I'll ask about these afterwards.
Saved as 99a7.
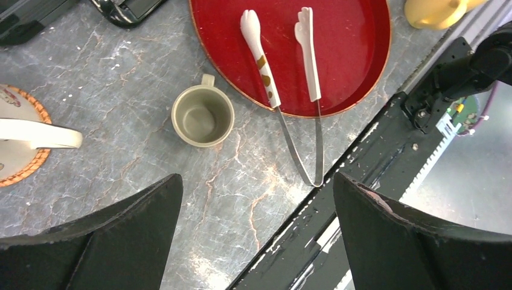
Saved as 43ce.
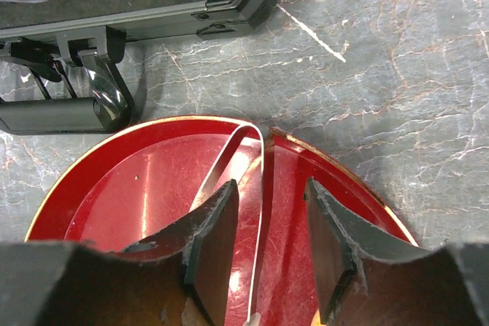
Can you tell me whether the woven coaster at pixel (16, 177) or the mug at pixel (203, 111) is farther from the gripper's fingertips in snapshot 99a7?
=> The woven coaster
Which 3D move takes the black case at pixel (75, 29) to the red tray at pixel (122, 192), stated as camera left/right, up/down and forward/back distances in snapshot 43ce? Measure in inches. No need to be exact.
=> Right by 0 in, then down by 4 in, then forward by 2 in
